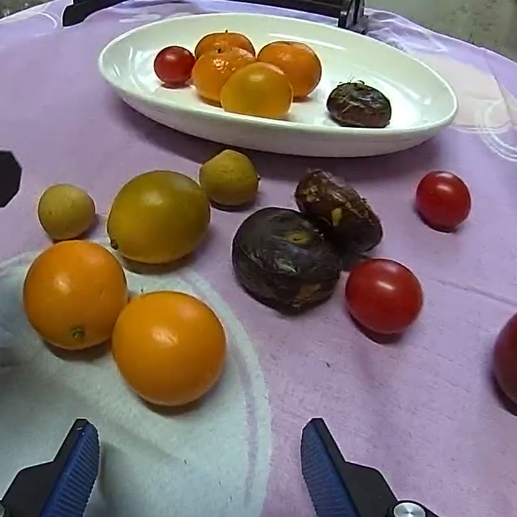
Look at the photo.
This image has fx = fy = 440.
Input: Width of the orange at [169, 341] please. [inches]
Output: ~1.4 inches
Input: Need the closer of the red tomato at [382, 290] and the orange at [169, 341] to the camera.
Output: The orange
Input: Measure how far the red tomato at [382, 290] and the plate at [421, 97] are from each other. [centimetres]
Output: ~22.0 centimetres
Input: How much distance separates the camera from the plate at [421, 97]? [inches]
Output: ~10.6 inches
